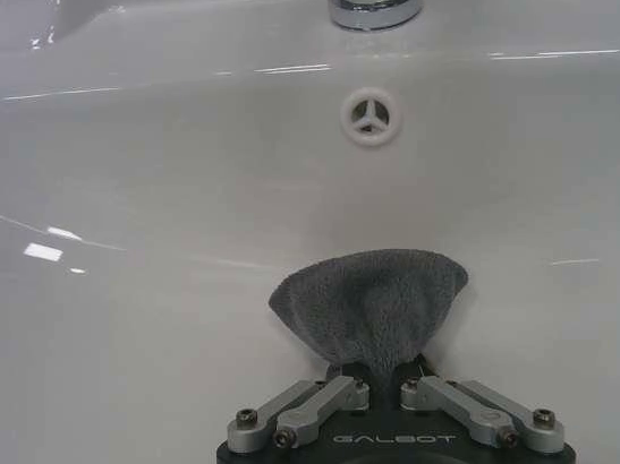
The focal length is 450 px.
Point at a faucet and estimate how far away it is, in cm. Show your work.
Pixel: (361, 13)
Endpoints: (331, 13), (416, 13)
Span in pixels = 416 - 331 = 85 px
True span: about 4.5 cm
Distance from the camera = focal length * true span / span in pixels = 450 * 4.5 / 85 = 23.8 cm
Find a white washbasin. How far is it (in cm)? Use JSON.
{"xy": [177, 154], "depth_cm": 24.1}
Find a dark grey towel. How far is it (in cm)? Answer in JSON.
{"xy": [366, 307], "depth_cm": 18.7}
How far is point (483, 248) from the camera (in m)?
0.244
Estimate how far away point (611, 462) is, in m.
0.188
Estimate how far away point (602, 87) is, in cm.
20.0
